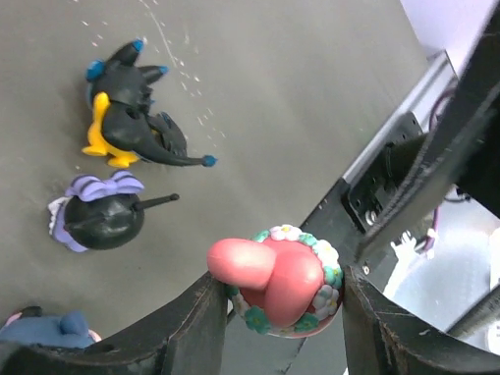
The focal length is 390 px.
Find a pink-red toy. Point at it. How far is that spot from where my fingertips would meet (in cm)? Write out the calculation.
Where the fingertips would meet: pixel (284, 276), depth ≈ 14.9 cm
Pink-red toy: pixel (282, 275), depth ≈ 12.0 cm
Ahead = object depth - fingertip depth = 12.0 - 14.9 = -2.9 cm
Right of the fingertips ≈ -0.1 cm
Down from the fingertips ≈ -0.4 cm
Distance = √(ahead² + right² + down²) = √((-2.9)² + (-0.1)² + (-0.4)²) = 2.9 cm
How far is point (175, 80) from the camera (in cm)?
26.5
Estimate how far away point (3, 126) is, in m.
0.19
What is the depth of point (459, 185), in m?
0.20
